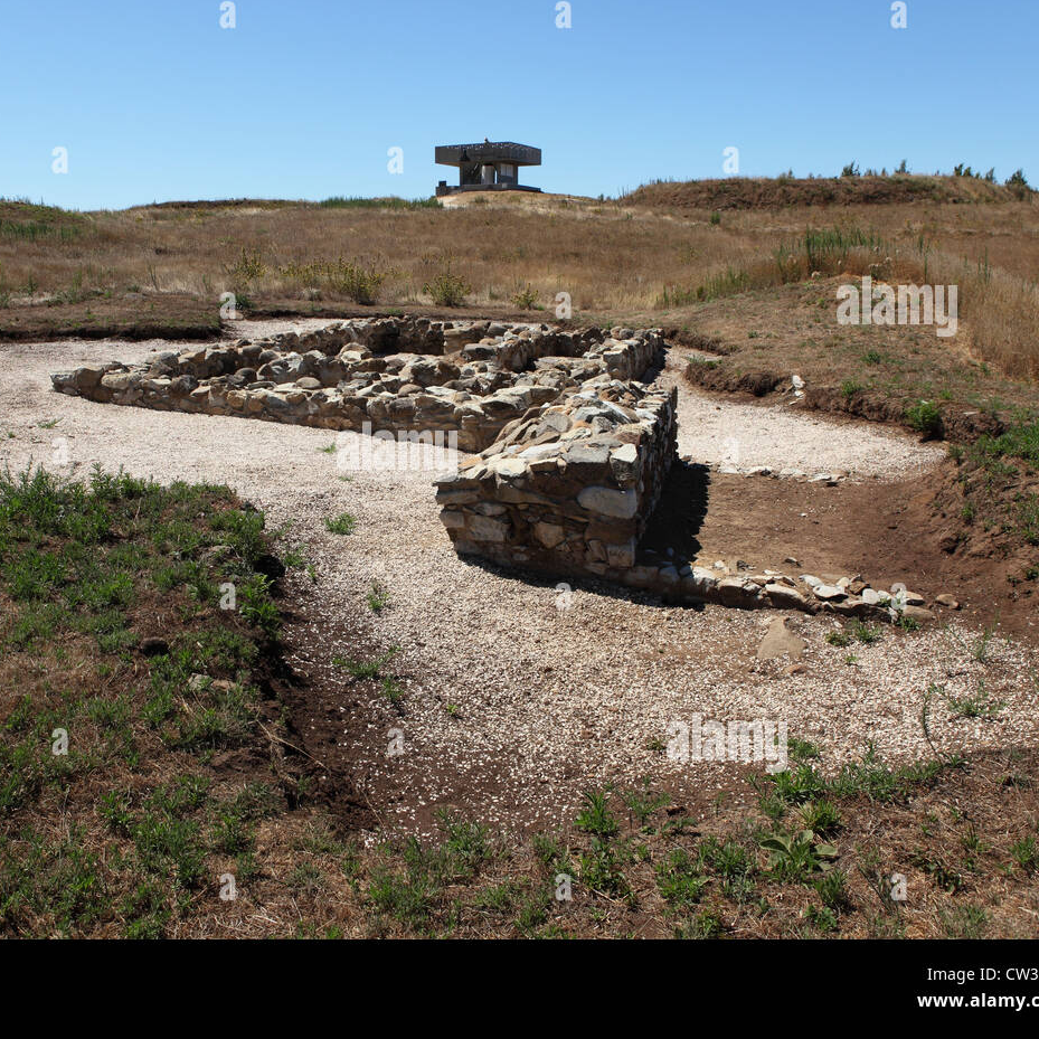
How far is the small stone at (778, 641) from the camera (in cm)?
537.1
